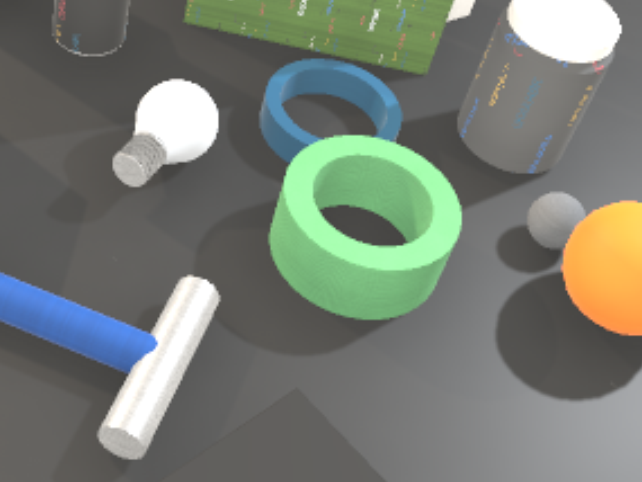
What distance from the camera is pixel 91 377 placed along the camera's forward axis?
61.2 cm

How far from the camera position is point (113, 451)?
1.913 ft

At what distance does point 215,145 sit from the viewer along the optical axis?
2.467ft

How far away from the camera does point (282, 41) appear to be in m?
0.837
